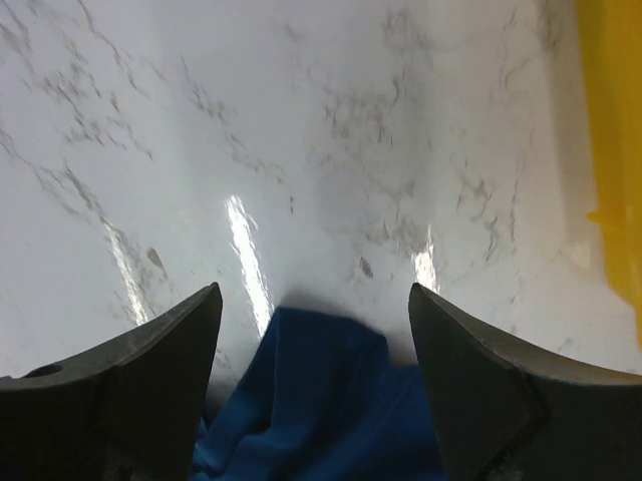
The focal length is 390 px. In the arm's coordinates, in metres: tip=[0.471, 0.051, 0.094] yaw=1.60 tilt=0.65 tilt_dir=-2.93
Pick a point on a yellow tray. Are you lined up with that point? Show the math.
Yellow tray: pixel (609, 24)
Where the gripper would land, going straight down: (333, 247)
Offset right in the image ~ 0.113 m
Offset up in the image ~ 0.103 m
Image right, in the arm's axes = (cos(yaw), sin(yaw)) = (cos(1.60), sin(1.60)) = (-0.029, 1.000)
Image up, in the arm's axes = (-sin(yaw), cos(yaw)) = (-1.000, -0.029)
Move = offset right * image right + offset up * image up = 0.113 * (-0.029, 1.000) + 0.103 * (-1.000, -0.029) = (-0.106, 0.110) m
Goal = tip + move = (0.471, 0.051) + (-0.106, 0.110) = (0.365, 0.161) m
Distance to move = sqrt((-0.106)**2 + 0.110**2) = 0.153 m
Lined up (within 0.02 m)? 0.153 >= 0.02, so no
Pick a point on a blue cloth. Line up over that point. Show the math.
Blue cloth: pixel (319, 408)
Where the gripper would land, going straight down: (333, 247)
Offset right in the image ~ -0.007 m
Offset up in the image ~ -0.092 m
Image right, in the arm's axes = (cos(yaw), sin(yaw)) = (cos(1.60), sin(1.60)) = (-0.029, 1.000)
Image up, in the arm's axes = (-sin(yaw), cos(yaw)) = (-1.000, -0.029)
Move = offset right * image right + offset up * image up = -0.007 * (-0.029, 1.000) + (-0.092) * (-1.000, -0.029) = (0.092, -0.004) m
Goal = tip + move = (0.471, 0.051) + (0.092, -0.004) = (0.563, 0.047) m
Distance to move = sqrt(0.092**2 + (-0.004)**2) = 0.092 m
Lined up already (within 0.02 m)? 0.092 >= 0.02, so no
